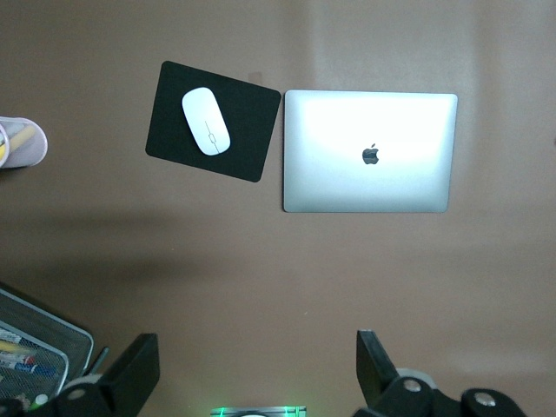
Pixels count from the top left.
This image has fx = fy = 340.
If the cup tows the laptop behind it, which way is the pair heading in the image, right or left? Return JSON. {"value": "left"}
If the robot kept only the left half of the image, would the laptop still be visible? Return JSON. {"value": "no"}
